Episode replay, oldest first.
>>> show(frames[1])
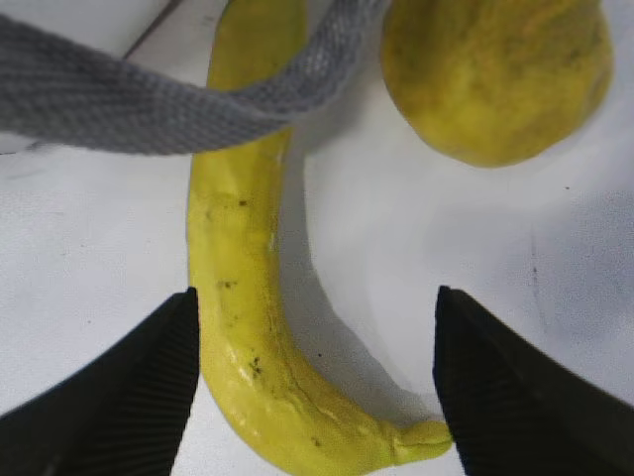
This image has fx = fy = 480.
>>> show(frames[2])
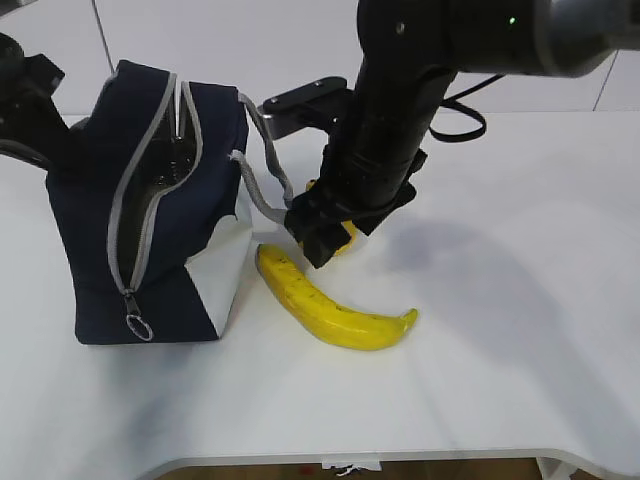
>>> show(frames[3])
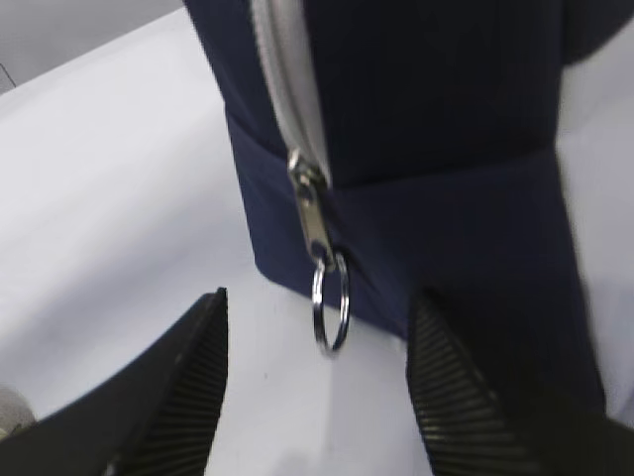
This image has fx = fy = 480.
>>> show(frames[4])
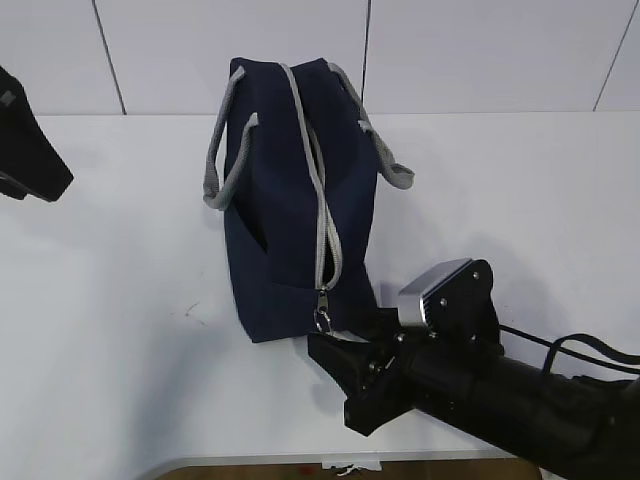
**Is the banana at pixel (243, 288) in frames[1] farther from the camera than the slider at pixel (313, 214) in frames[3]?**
Yes.

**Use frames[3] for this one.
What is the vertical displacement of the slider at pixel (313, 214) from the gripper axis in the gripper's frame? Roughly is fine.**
2 cm up.

